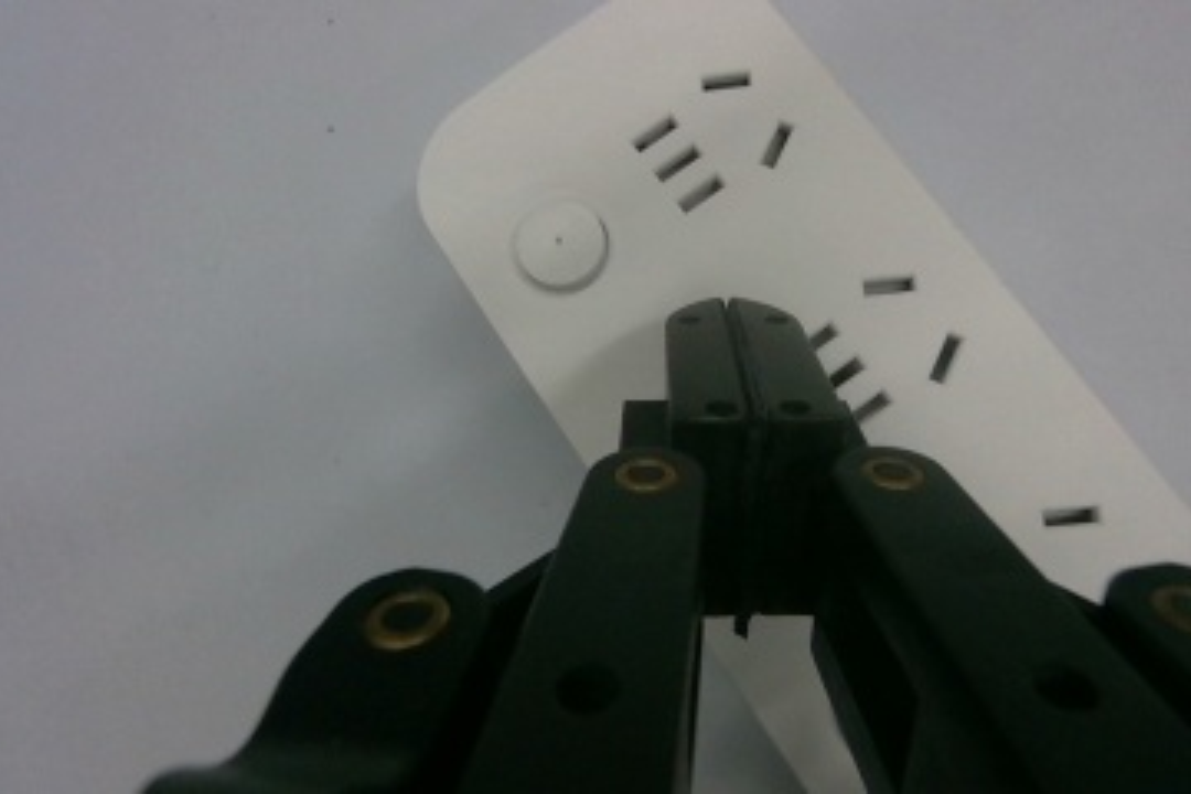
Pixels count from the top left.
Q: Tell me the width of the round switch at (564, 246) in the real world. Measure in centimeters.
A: 1.4
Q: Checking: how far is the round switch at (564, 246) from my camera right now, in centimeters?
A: 11.2
